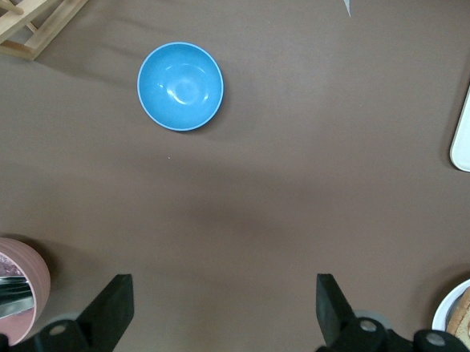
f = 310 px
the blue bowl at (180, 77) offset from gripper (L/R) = left by 9.8 centimetres
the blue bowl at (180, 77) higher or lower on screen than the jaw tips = higher
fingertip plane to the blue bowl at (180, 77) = 36.2 centimetres
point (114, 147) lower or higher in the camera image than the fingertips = higher
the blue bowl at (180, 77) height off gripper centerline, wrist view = up by 17.2 centimetres
